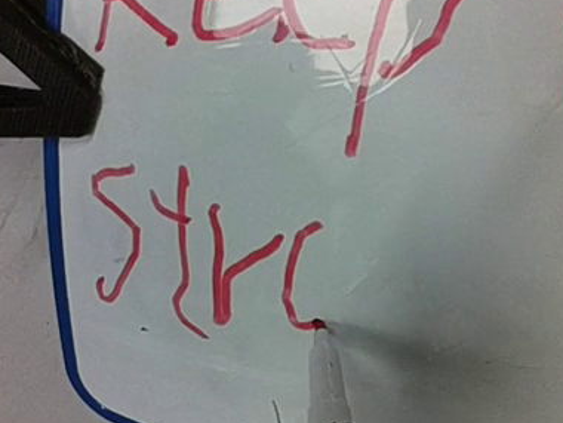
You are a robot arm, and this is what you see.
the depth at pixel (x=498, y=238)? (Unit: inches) 4.6 in
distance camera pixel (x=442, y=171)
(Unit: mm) 116 mm
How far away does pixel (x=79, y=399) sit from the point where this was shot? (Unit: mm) 220 mm
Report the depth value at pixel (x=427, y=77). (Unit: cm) 10.9 cm
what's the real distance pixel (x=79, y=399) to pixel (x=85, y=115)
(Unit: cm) 14.8 cm
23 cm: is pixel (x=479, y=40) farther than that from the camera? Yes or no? no
